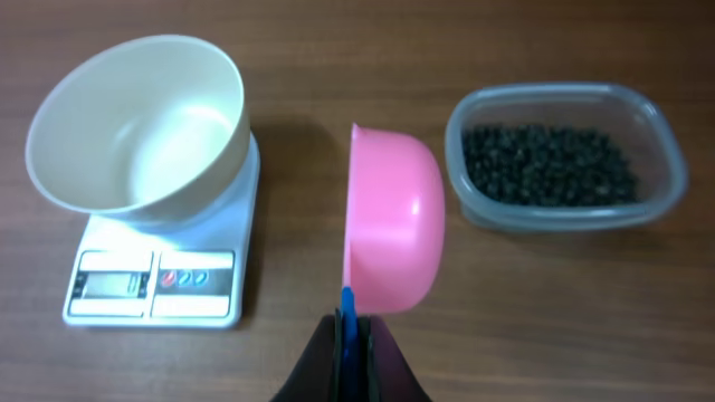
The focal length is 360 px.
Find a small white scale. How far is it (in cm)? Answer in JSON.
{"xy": [158, 277], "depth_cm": 30.4}
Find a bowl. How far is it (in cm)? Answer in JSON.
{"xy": [607, 106], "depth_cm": 29.2}
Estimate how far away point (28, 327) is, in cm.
31.4
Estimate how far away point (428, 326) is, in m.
0.291
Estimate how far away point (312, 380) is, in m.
0.061
